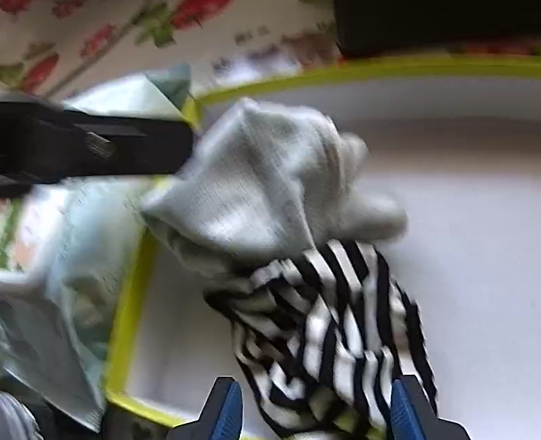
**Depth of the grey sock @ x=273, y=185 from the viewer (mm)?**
144 millimeters

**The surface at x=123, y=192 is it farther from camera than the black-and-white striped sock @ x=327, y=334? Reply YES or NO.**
YES

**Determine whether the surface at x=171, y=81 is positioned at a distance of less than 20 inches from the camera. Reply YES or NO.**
YES

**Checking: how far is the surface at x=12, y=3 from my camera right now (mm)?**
461 millimeters

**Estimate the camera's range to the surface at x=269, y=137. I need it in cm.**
14.7 centimeters

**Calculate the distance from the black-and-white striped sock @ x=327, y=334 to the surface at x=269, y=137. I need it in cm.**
7.1 centimeters

